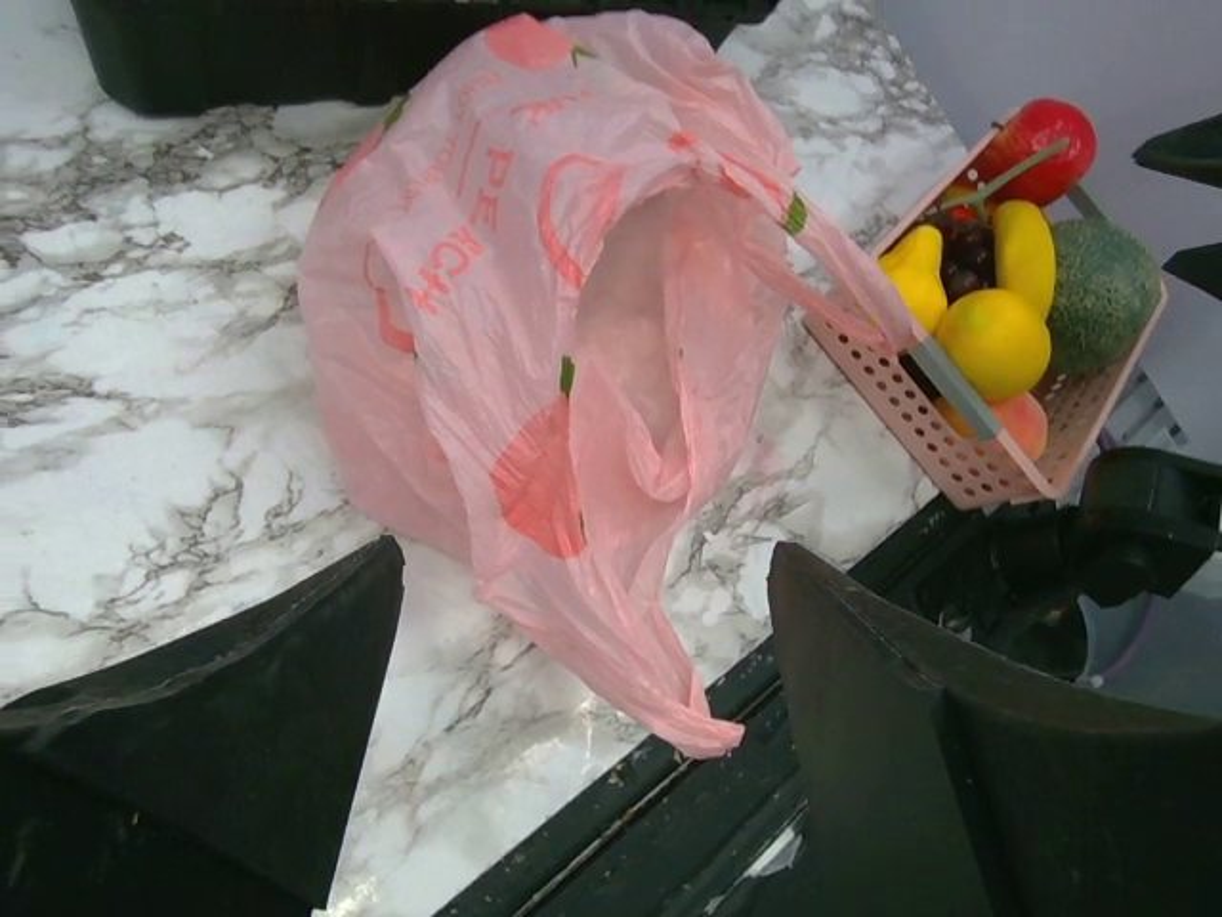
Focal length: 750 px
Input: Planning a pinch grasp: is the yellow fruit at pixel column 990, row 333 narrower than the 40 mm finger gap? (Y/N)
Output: N.
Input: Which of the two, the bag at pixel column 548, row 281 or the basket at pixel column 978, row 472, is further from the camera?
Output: The basket.
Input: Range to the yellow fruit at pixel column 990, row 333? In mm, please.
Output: 466 mm.
